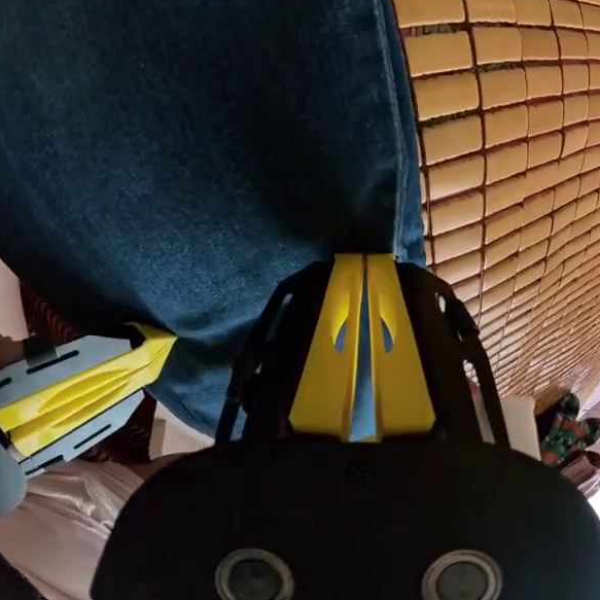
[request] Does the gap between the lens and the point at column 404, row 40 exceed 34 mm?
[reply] Yep.
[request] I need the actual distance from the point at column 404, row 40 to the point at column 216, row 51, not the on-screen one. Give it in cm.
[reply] About 6.4 cm.
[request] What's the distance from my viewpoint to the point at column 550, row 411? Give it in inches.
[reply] About 18.6 in.
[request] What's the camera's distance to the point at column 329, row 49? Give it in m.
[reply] About 0.068 m.
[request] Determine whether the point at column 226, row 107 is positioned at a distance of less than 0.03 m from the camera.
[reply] Nope.
